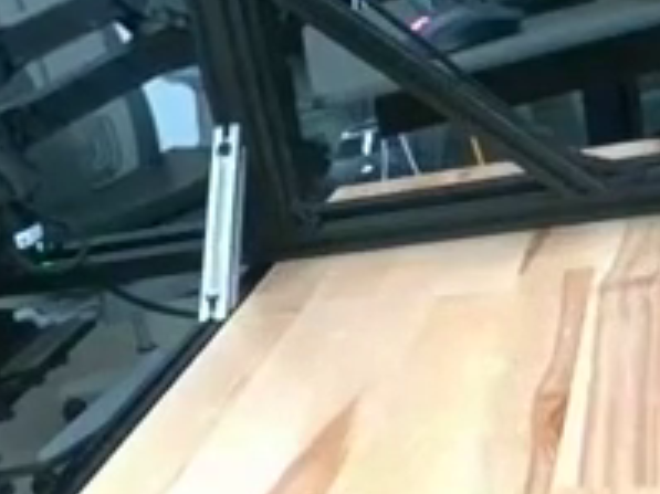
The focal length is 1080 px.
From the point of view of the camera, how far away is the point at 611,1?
3.858 feet

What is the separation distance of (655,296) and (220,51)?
1.122 feet

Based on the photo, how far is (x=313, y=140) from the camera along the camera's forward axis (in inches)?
33.46

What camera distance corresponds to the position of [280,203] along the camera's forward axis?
2.691 ft

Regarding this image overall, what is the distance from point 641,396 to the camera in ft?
1.691

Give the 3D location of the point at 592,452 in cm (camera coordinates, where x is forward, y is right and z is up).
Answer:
(47.7, 10.7, -8.8)

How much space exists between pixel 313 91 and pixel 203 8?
11.5cm

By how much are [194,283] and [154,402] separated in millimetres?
217

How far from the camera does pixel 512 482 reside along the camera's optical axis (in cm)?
46.5

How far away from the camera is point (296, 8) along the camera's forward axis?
2.561ft

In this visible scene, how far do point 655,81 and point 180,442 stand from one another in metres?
0.726

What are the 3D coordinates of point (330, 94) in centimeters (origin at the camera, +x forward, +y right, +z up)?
(85.8, -0.5, 11.4)

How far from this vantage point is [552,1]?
1.223m

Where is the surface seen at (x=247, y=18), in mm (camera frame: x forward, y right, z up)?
(791, -63, 160)

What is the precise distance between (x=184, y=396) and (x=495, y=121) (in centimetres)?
29.8

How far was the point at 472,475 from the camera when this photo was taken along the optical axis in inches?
18.72

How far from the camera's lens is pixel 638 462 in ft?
1.515

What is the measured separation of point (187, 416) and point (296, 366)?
7.4 cm
